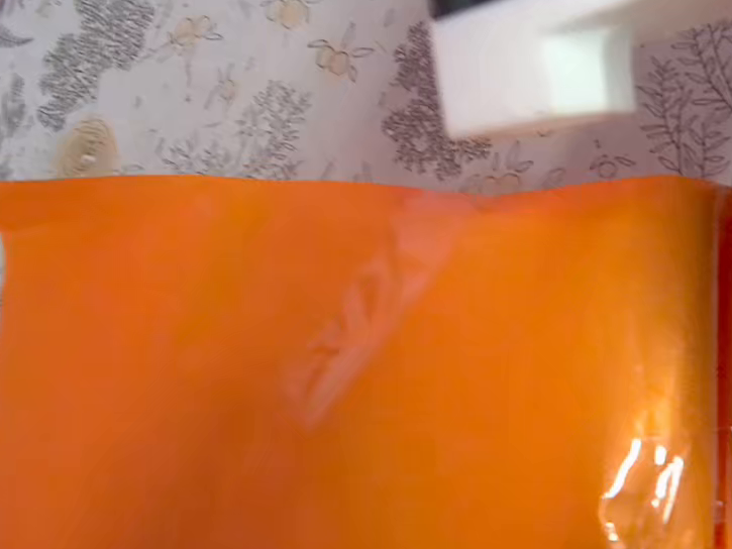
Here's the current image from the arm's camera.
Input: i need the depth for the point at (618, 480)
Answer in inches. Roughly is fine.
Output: It's 5 inches away.
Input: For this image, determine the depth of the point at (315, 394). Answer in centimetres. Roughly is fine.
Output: 17 centimetres.
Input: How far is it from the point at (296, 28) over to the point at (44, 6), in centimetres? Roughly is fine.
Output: Approximately 17 centimetres.
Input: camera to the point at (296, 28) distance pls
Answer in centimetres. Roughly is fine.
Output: I'd say 30 centimetres.
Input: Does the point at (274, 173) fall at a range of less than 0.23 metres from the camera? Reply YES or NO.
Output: NO.
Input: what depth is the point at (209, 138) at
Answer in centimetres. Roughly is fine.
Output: It's 32 centimetres away.
